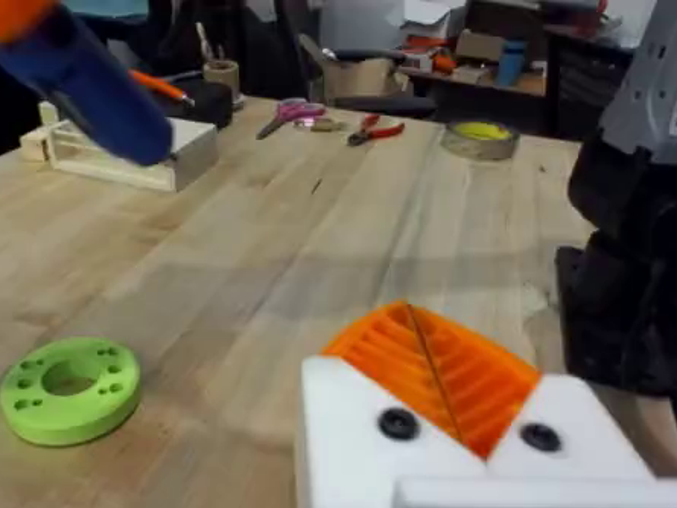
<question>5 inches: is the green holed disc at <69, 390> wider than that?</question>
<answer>nope</answer>
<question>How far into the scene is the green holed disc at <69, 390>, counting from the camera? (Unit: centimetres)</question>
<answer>The green holed disc at <69, 390> sits 38.3 centimetres from the camera.</answer>
